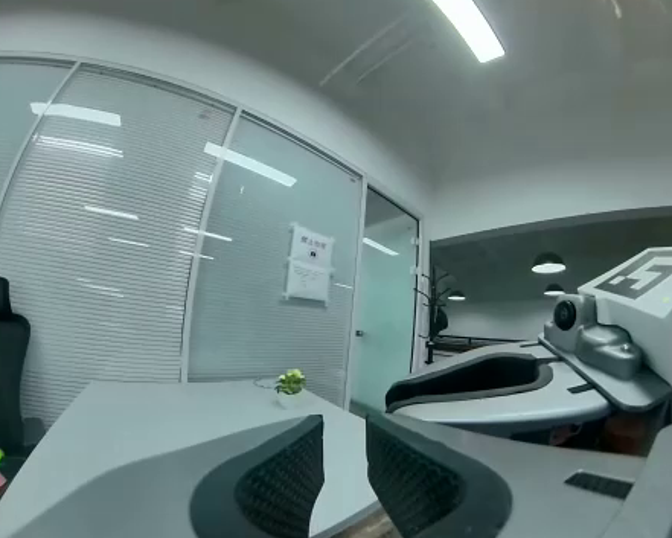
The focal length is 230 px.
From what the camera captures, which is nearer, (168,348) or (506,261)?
(168,348)

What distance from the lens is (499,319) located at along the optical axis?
2.701 meters

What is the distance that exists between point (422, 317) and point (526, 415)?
237.9 cm

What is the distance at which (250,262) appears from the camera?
124.3cm

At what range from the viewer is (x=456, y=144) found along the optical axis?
257.2 centimetres

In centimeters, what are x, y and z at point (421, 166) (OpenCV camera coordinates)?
(100.9, -125.6, 262.3)

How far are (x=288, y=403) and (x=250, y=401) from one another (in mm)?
168

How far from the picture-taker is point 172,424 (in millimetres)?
507

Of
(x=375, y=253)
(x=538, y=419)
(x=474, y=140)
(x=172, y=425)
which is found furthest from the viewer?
(x=474, y=140)

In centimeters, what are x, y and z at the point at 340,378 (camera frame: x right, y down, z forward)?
(3.0, 78.4, 152.1)

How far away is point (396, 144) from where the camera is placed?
7.718 ft

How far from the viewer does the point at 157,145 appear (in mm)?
973

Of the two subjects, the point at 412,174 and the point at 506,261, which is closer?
the point at 412,174

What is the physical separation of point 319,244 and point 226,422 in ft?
3.851

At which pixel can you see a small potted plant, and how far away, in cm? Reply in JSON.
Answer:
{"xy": [291, 383], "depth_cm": 80.3}

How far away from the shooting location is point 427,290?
7.647ft

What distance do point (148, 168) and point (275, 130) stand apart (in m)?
0.821

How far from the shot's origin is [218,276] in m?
1.122
